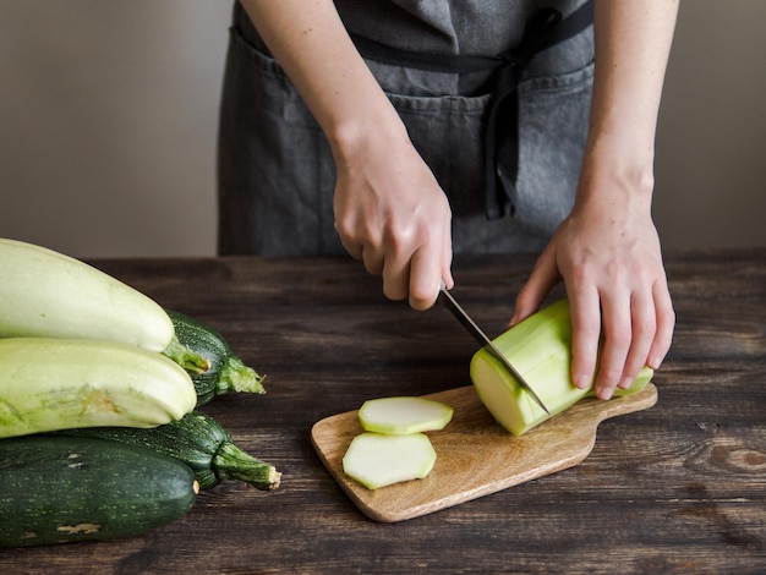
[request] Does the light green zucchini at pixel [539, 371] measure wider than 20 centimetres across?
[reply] nope
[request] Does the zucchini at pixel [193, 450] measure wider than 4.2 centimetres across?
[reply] yep
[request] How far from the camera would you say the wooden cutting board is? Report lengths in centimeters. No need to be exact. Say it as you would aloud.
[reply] one hundred twenty-two centimetres
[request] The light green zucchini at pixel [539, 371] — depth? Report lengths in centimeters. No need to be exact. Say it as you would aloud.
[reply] one hundred twenty-two centimetres
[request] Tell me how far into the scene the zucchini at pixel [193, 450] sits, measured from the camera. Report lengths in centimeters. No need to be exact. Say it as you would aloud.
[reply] one hundred sixteen centimetres
